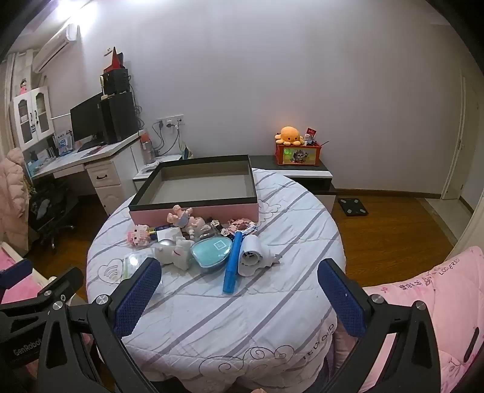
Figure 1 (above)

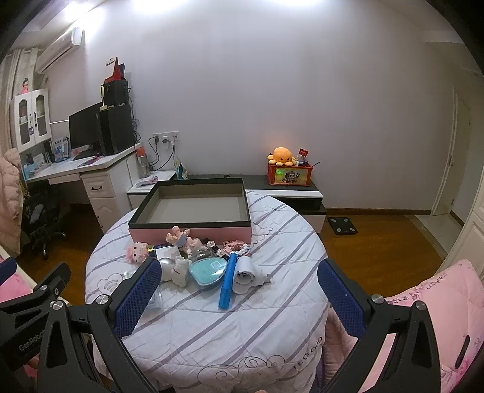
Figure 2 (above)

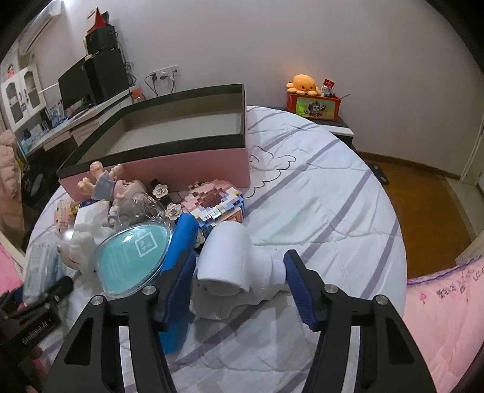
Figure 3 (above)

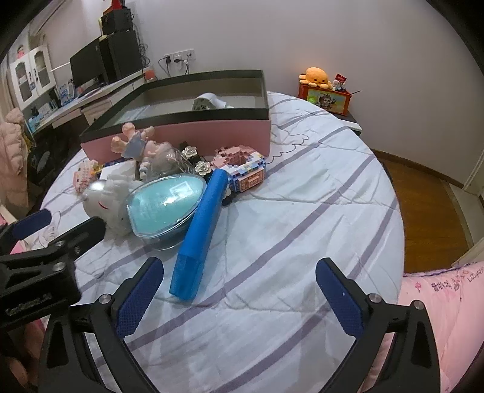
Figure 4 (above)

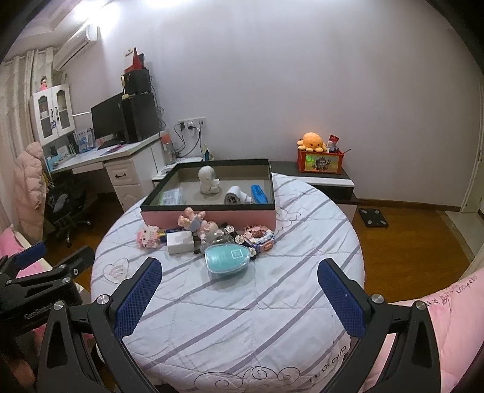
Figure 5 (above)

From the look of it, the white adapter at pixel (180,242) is 32 centimetres from the camera.
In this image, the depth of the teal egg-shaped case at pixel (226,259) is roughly 27 centimetres.
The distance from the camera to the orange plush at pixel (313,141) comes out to 115 centimetres.
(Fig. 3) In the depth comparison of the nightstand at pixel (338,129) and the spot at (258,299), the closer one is the spot at (258,299).
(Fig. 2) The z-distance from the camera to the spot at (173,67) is 111 centimetres.
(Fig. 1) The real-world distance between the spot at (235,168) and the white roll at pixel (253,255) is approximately 33 centimetres.
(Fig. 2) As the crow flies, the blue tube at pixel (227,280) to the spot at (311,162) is 147 centimetres.
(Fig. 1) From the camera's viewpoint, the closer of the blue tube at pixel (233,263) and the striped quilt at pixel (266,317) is the striped quilt.
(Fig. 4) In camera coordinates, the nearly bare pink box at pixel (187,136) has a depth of 19 centimetres.
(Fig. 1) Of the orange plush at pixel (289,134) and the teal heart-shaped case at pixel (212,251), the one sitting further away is the orange plush.
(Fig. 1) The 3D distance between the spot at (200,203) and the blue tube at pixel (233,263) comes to 14 centimetres.
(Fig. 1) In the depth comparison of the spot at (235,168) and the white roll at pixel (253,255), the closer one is the white roll at pixel (253,255).
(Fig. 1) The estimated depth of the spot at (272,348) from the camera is 18 centimetres.
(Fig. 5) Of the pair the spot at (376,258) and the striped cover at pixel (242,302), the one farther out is the spot at (376,258).
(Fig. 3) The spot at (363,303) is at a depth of 6 centimetres.
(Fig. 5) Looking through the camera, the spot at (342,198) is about 116 centimetres away.
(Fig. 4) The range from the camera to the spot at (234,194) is 17 centimetres.
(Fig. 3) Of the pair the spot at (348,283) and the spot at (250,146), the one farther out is the spot at (250,146).
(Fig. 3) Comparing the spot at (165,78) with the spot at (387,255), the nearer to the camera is the spot at (387,255).
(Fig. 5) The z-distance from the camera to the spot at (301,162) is 124 centimetres.
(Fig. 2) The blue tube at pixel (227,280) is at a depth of 30 centimetres.
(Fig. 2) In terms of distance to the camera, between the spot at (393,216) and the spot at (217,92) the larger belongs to the spot at (393,216).
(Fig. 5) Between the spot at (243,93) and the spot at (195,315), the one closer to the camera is the spot at (195,315).
